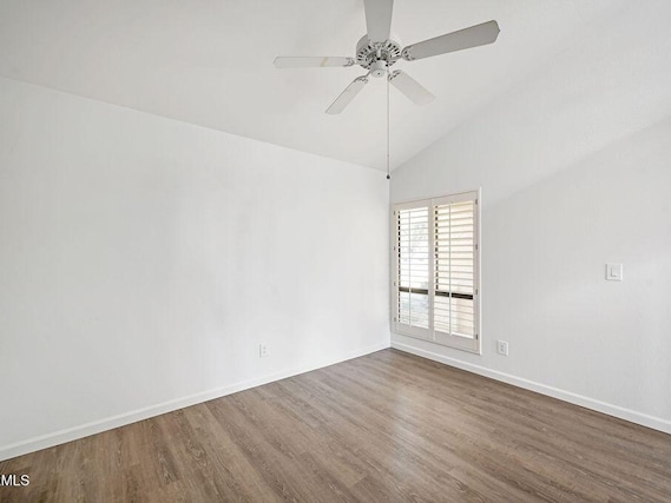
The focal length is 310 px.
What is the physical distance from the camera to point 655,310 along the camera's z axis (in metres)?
2.50

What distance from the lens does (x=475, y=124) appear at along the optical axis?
345cm

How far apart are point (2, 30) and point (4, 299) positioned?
64.1 inches

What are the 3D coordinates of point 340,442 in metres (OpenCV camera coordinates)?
(0.03, 1.36, 2.22)

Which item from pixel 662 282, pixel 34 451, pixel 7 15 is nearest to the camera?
pixel 7 15

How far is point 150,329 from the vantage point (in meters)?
2.49

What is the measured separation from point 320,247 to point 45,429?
9.01 feet

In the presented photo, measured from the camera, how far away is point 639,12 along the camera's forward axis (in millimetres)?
2389

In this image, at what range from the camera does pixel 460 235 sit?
11.7 ft

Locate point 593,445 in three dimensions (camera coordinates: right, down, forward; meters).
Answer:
(1.77, 1.34, 2.24)

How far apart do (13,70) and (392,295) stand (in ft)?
13.8

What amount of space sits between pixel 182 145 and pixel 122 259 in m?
1.09

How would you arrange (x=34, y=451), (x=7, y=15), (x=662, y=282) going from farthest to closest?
(x=662, y=282), (x=34, y=451), (x=7, y=15)

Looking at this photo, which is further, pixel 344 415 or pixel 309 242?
pixel 309 242

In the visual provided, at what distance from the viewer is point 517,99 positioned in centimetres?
313

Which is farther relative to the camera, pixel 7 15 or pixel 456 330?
pixel 456 330

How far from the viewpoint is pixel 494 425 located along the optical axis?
2468 millimetres

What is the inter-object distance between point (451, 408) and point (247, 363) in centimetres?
191

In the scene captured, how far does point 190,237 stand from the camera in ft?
8.83

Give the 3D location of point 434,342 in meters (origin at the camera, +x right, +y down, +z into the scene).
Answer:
(1.20, 1.11, 3.88)

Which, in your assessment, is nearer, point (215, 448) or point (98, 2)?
point (98, 2)

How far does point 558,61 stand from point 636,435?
3.04 meters

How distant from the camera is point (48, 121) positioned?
6.83ft
